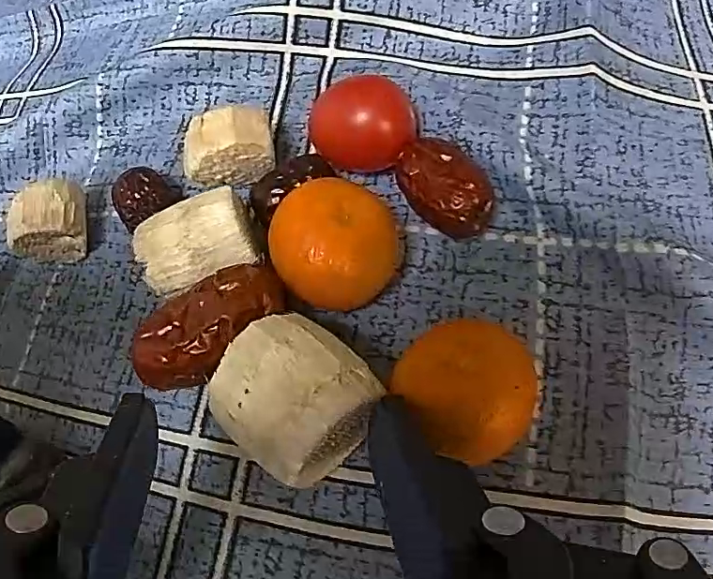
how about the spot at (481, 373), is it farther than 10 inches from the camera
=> no
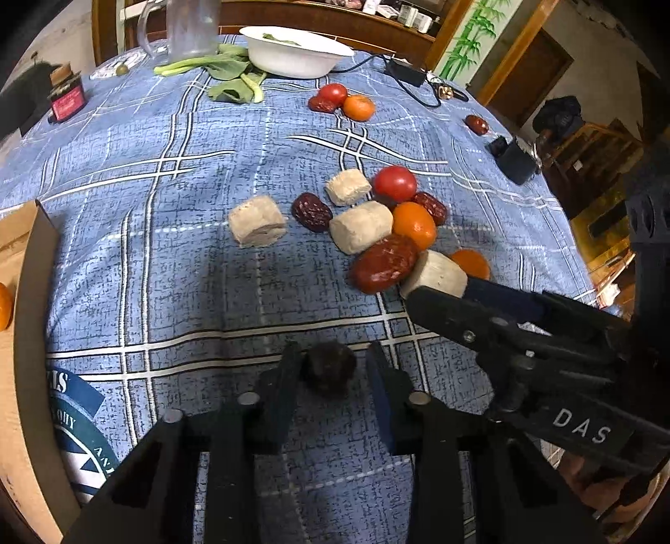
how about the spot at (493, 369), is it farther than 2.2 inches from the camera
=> yes
